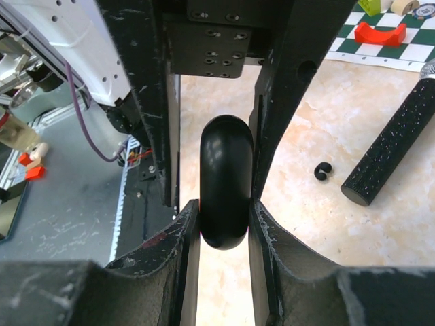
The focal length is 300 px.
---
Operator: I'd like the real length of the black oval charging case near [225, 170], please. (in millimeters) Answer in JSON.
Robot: {"result_mm": 61}
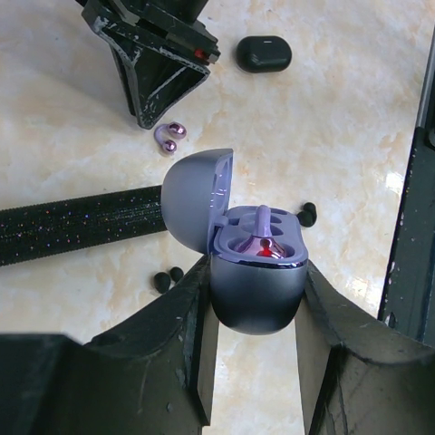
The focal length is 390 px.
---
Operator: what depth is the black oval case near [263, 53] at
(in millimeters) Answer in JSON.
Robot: {"result_mm": 415}
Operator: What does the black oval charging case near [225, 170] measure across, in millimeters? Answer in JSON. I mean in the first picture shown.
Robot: {"result_mm": 23}
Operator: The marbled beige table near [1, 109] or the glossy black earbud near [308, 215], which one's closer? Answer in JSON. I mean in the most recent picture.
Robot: {"result": "marbled beige table"}
